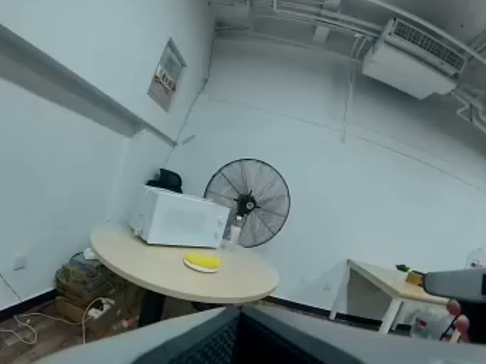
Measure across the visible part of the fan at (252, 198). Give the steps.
True span ≈ 77.4 cm
Opposite edges: (227, 164), (277, 233)
Span in pixels = √((277 − 227)² + (233 − 164)²) = 85 px
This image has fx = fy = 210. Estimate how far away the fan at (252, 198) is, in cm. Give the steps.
Distance = focal length × true span ÷ span in pixels = 210 × 77.4 ÷ 85 = 191.2 cm
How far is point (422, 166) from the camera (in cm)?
214.2
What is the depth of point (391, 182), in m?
2.19
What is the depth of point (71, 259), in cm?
134.1
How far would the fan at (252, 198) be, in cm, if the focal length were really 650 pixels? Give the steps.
Distance = focal length × true span ÷ span in pixels = 650 × 77.4 ÷ 85 = 591.9 cm
